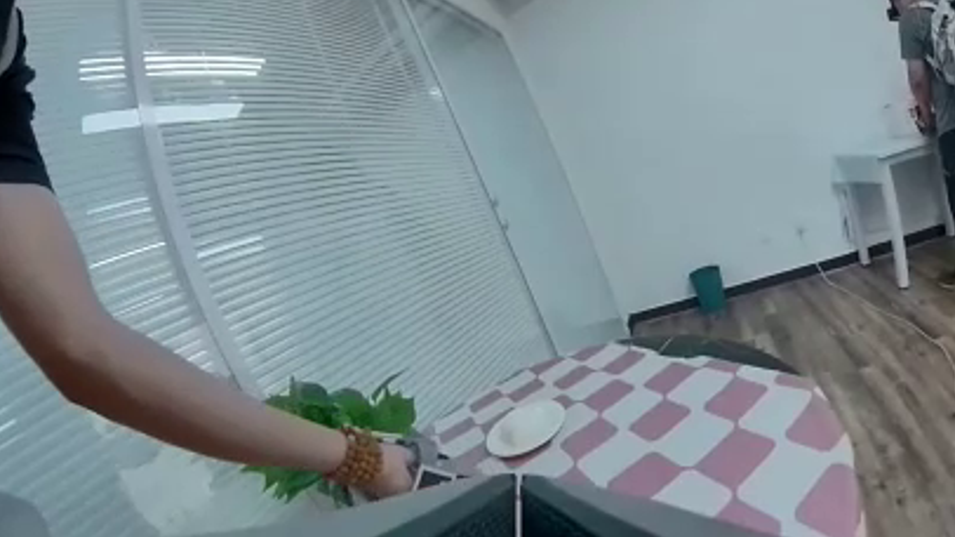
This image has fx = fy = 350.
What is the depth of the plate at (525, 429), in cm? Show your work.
True span: about 13.1 cm
Edges: (488, 449), (564, 411)
Apparent span = sqrt((564 - 488)^2 + (449 - 411)^2) = 85 px
Depth = focal length * true span / apparent span = 350 * 13.1 / 85 = 53.9 cm
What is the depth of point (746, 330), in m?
1.726
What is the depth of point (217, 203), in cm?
52.2
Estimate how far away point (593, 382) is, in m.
0.583
